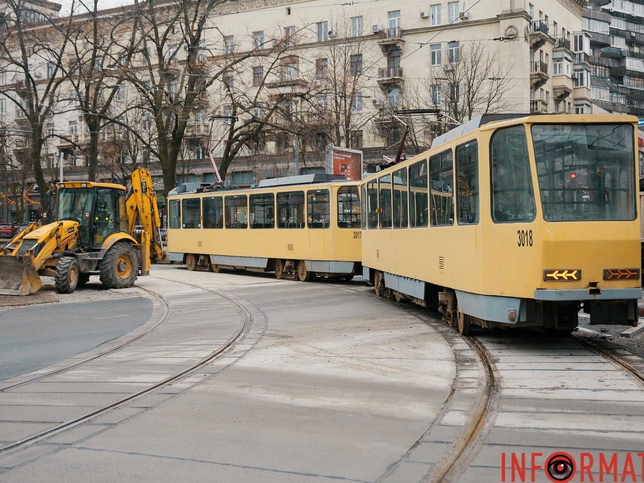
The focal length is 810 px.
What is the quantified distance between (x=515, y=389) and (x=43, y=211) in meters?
18.5

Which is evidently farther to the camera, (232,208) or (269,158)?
(269,158)

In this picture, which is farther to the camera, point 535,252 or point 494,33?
point 494,33

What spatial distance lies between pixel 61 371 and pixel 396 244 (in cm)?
809

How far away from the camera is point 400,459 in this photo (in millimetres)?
5436

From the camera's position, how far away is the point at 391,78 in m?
49.5

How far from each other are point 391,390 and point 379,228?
32.1 feet

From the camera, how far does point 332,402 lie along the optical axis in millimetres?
7315

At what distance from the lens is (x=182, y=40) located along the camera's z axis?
118ft

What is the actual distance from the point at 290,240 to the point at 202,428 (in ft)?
59.2

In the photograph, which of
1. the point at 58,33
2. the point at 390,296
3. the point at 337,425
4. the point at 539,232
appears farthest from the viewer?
the point at 58,33

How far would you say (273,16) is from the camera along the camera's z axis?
177ft

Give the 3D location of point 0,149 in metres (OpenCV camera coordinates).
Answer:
(-18.94, -5.45, 46.97)

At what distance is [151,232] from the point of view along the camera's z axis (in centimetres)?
2428

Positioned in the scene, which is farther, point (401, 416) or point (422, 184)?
point (422, 184)

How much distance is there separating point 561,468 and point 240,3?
171 feet

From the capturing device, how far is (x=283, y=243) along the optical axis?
968 inches

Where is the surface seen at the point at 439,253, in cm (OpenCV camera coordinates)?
(179, 18, 1242)

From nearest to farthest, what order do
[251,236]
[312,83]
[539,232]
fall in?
[539,232] < [251,236] < [312,83]

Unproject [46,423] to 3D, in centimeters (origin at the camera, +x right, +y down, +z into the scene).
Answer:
(-225, 149, 653)

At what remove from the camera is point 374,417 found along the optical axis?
6.71 metres

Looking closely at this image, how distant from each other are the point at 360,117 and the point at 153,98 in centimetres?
1570

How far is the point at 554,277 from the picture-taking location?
964 centimetres
